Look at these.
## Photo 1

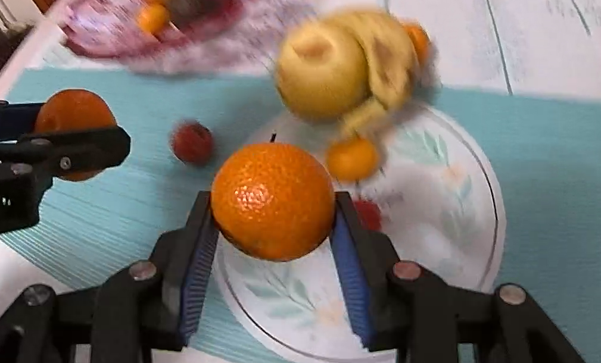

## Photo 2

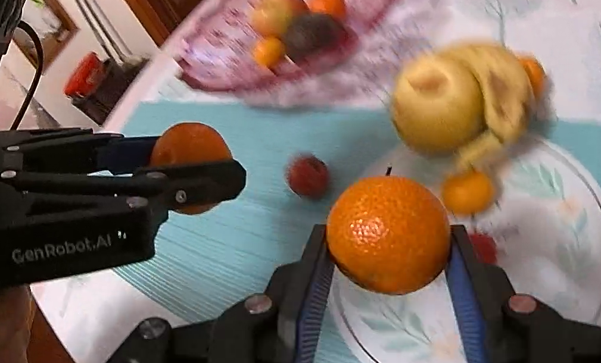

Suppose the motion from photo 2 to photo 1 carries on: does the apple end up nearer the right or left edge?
Left

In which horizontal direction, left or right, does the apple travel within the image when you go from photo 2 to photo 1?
Left

